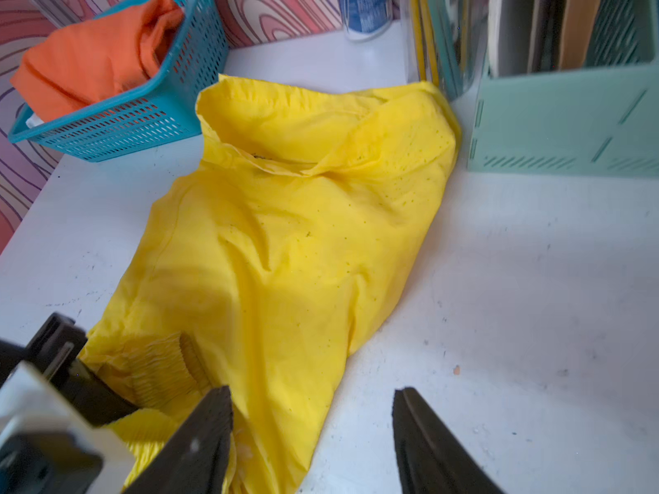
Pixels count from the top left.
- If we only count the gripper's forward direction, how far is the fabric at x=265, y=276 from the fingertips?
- 17.1 cm.
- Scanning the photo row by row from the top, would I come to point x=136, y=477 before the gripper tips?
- No.
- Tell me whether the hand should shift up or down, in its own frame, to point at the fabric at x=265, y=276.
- Down.
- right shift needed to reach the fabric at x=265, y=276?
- No.
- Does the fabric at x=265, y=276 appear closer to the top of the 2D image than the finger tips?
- Yes.
